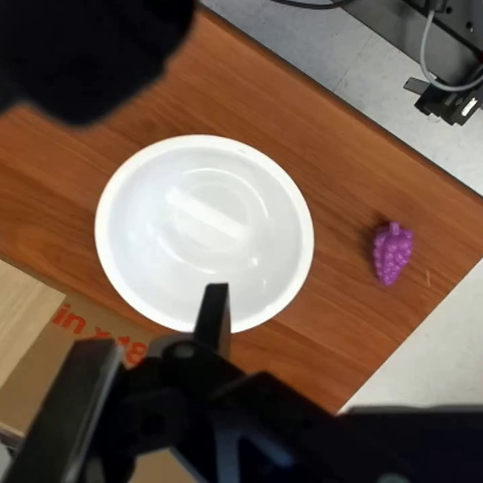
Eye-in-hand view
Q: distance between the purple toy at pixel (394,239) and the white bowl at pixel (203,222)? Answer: 8.1 in
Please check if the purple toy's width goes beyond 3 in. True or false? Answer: false
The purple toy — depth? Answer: 20.2 in
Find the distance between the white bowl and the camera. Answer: 21.2 in
